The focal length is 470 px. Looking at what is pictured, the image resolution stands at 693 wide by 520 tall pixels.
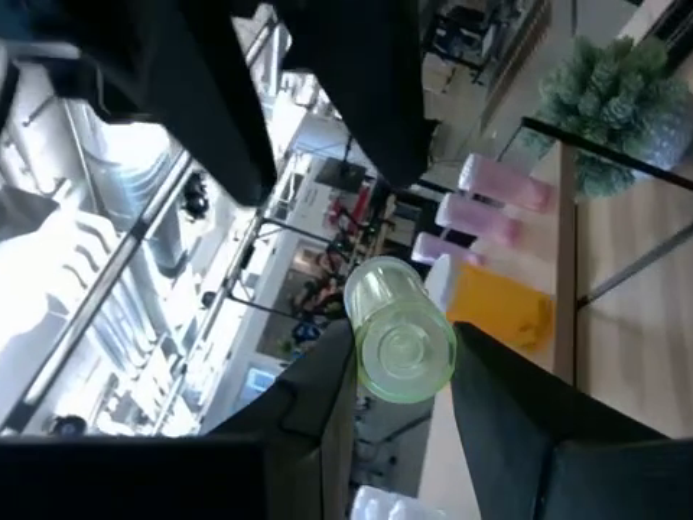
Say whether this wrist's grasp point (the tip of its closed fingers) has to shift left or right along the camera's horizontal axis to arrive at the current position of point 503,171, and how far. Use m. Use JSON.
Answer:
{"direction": "right", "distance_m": 0.096}

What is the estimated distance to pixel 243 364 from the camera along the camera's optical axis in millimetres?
4298

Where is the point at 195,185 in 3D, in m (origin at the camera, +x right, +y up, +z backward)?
(-1.296, 0.640, -4.096)

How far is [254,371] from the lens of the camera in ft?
14.07

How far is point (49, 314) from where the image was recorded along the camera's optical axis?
2924 mm

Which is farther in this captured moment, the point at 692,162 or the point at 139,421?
the point at 139,421

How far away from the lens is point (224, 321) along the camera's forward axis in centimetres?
436.8

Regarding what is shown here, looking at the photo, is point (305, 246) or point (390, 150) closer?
point (390, 150)

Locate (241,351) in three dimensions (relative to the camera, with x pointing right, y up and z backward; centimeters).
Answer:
(-95.3, -84.0, -431.6)

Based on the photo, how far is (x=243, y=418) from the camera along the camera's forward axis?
0.06 metres

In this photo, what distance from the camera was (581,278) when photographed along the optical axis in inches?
20.96

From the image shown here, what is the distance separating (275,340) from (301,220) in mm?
1142

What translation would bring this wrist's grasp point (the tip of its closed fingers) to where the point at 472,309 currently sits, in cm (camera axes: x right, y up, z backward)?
(5.7, -0.8, -15.5)

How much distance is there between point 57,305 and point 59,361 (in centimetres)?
37.1

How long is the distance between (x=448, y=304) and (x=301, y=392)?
7.94 inches

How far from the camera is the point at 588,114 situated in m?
0.40

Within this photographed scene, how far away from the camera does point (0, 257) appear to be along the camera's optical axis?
8.171 feet

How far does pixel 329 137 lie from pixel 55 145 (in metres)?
2.38

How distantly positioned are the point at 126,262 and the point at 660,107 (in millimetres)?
3540

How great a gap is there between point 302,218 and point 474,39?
296.0cm

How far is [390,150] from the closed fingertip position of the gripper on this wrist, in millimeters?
46

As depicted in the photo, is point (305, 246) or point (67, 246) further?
point (305, 246)

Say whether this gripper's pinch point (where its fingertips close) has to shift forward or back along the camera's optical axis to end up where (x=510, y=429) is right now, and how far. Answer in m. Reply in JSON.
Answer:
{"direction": "back", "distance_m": 0.039}

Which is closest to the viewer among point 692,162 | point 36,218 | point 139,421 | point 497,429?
point 497,429

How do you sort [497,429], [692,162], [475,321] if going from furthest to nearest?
1. [692,162]
2. [475,321]
3. [497,429]

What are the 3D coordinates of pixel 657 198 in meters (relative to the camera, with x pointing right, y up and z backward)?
(0.304, 0.060, -0.440)

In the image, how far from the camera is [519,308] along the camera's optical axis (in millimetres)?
266
